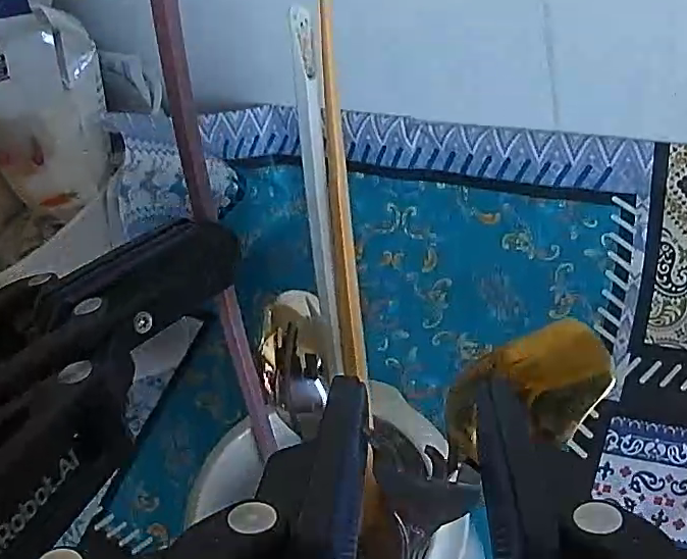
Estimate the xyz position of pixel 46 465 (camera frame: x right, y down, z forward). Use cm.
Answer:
(-4.8, 3.0, 9.0)

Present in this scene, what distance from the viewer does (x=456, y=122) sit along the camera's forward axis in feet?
1.045

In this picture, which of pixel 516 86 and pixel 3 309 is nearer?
pixel 3 309

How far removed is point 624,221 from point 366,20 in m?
0.162

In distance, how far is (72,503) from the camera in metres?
0.095

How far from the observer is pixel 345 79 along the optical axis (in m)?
0.330

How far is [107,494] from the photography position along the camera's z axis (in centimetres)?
32.1

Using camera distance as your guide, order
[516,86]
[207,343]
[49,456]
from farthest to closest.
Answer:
[207,343] > [516,86] > [49,456]

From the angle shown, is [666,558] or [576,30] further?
[576,30]

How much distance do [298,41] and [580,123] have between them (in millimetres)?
171

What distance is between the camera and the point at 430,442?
18.7 centimetres

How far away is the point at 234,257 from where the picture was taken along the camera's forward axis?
0.168 meters

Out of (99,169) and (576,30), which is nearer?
(576,30)

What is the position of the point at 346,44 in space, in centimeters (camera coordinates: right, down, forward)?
(0.0, -12.1, 30.8)

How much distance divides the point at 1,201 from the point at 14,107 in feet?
0.418

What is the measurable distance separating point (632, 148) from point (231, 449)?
0.720 feet

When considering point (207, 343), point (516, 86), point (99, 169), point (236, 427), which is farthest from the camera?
point (207, 343)

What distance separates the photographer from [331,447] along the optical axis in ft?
0.327

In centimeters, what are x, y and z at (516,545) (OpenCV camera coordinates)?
(2.2, 3.5, 7.4)

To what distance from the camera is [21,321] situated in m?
0.141

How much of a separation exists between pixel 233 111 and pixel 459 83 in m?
0.163

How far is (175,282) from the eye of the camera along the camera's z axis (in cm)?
14.6

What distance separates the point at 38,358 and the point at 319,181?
9.4 cm
